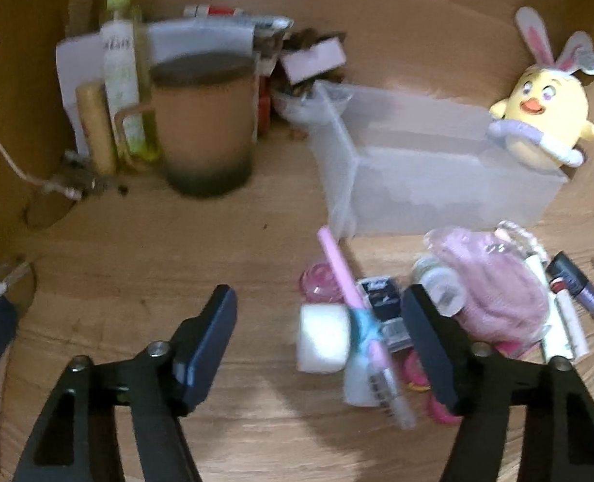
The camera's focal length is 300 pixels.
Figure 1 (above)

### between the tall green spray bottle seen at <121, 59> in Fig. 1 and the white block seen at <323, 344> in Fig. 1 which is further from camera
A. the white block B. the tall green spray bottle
B.

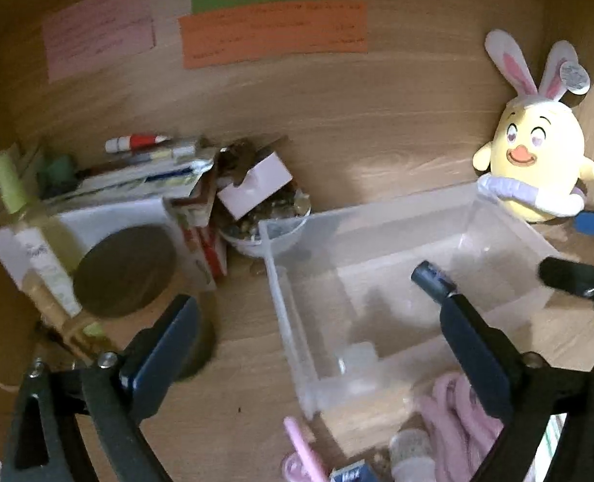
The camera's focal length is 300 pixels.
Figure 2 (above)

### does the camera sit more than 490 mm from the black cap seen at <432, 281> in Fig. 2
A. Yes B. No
B.

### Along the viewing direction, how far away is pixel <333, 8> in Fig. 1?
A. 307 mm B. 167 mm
A.

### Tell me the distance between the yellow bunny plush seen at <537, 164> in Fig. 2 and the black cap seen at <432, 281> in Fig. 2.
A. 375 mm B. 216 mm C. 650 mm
B.

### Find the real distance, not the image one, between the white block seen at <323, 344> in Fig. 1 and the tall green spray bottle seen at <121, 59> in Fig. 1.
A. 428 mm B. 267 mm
B.

